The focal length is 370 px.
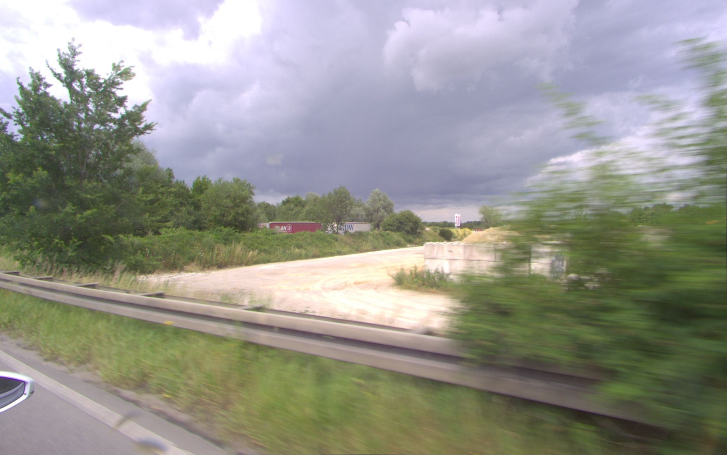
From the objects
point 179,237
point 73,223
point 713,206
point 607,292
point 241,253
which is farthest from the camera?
point 241,253

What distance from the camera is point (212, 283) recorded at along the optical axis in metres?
24.3

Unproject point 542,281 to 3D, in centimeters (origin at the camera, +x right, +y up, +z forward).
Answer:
(125, -32, 259)

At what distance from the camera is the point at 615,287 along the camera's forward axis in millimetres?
2244

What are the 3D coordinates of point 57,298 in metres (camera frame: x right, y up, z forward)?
(-5.10, -1.03, 6.18)

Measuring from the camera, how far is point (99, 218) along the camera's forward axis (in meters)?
13.5

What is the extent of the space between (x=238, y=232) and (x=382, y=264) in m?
18.2

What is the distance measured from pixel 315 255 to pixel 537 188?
47393mm

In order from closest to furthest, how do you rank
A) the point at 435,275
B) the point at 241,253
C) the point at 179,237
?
the point at 435,275
the point at 179,237
the point at 241,253

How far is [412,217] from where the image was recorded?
79737mm

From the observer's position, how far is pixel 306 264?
1505 inches

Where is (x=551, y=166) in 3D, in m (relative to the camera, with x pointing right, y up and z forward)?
(1.07, 0.37, 2.12)

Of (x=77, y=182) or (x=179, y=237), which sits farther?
(x=179, y=237)

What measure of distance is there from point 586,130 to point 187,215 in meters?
47.7

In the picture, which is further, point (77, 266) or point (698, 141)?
point (77, 266)

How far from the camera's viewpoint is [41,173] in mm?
11706

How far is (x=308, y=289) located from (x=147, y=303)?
16974 mm

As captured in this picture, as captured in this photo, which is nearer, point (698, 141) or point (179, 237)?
point (698, 141)

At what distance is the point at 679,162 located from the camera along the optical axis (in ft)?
5.80

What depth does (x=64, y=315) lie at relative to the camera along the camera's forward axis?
5.76 meters

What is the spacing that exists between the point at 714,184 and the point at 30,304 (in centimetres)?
908

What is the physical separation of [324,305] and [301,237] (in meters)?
35.3

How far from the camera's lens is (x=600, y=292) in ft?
8.30
